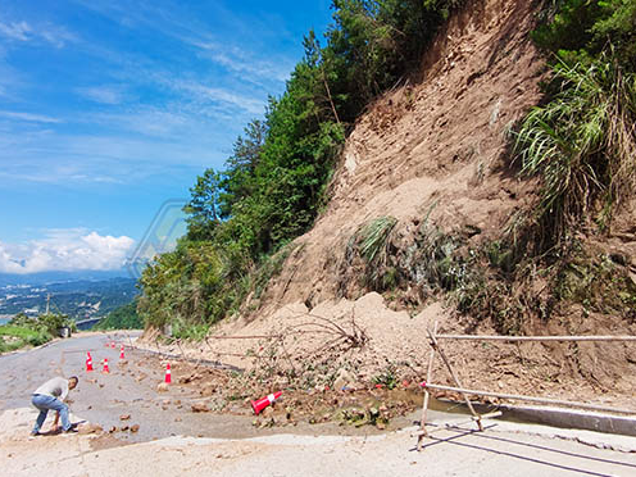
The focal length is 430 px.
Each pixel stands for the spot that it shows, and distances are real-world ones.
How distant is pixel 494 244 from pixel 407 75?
1024 cm

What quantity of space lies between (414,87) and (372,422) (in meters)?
12.1

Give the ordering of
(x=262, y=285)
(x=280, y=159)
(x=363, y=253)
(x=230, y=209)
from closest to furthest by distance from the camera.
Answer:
(x=363, y=253), (x=262, y=285), (x=280, y=159), (x=230, y=209)

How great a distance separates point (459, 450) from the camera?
4465 mm

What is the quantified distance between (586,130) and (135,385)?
37.0ft

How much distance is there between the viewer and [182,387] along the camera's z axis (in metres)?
10.0

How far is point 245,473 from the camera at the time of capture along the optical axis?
14.7 ft

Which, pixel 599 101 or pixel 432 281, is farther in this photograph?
pixel 432 281

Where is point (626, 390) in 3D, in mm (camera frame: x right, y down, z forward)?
(3459, 1704, 4791)

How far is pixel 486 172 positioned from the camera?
27.6 ft

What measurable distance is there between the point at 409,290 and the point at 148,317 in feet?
86.7

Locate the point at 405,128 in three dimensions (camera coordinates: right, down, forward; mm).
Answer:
(2859, -3573, 13929)

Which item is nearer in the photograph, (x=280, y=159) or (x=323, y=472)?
(x=323, y=472)

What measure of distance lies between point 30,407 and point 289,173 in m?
11.2

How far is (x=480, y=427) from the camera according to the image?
194 inches

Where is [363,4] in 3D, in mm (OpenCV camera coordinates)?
(1632, -8407, 15361)

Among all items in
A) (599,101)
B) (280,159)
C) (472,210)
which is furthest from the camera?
(280,159)

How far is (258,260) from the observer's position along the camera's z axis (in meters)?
18.0

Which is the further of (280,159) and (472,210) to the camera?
(280,159)

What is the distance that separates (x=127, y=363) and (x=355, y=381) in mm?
12885

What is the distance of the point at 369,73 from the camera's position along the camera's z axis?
15.9m

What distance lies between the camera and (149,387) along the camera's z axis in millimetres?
10598

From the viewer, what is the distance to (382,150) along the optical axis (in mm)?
14493
